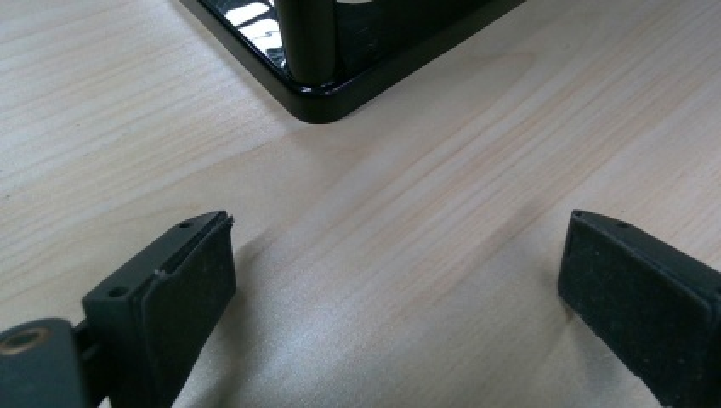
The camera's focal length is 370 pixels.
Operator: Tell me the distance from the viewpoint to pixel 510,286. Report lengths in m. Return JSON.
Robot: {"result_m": 0.099}
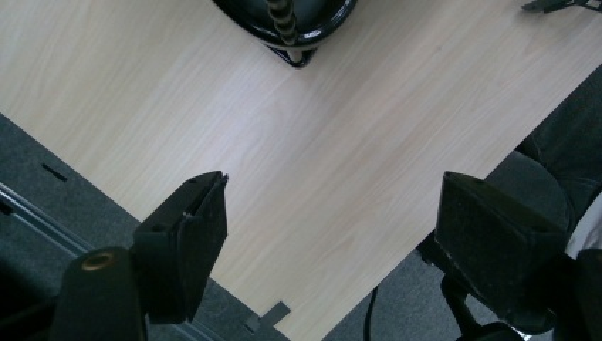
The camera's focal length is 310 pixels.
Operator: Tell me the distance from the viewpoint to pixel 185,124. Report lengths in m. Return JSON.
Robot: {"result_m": 0.377}
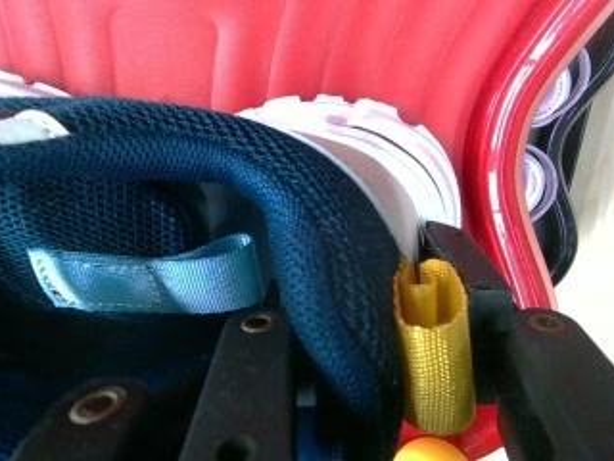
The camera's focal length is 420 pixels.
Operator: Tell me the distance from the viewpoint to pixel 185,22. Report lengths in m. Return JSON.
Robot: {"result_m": 0.146}
